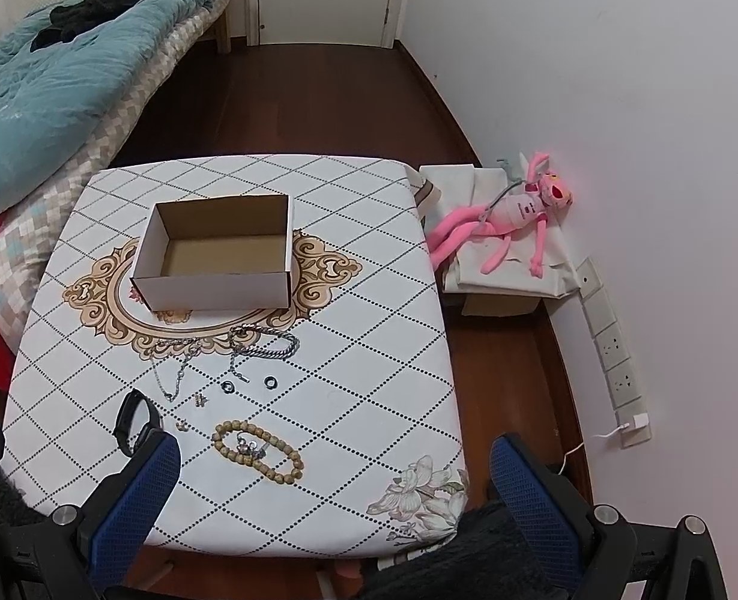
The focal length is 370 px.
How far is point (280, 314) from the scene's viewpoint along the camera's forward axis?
0.420 meters

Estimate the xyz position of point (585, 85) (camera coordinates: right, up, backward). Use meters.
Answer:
(0.534, 0.526, -0.675)

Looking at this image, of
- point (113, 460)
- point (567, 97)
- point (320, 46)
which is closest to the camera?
point (113, 460)

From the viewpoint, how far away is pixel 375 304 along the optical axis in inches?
17.60

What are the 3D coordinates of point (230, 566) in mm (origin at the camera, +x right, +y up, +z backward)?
(-275, -546, -578)

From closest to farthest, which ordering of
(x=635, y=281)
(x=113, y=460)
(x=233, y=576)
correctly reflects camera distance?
1. (x=113, y=460)
2. (x=233, y=576)
3. (x=635, y=281)

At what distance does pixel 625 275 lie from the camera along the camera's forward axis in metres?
0.658

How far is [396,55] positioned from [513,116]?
1440 millimetres

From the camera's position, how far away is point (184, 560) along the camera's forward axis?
0.561 meters

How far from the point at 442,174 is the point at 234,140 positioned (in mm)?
827

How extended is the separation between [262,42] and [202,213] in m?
2.174

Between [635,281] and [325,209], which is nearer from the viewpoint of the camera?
[325,209]

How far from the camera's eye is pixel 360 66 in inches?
71.52

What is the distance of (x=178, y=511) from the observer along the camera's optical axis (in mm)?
284

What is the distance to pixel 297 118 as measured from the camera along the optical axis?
1415 mm

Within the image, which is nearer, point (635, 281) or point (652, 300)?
point (652, 300)

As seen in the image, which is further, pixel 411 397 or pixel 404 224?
pixel 404 224

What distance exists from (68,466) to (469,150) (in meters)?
1.506

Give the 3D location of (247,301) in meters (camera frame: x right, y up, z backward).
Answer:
(-0.136, -0.001, -0.402)

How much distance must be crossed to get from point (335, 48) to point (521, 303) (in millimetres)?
2015

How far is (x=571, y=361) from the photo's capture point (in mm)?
839

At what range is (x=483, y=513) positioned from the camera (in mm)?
336

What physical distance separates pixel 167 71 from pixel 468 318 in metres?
1.166
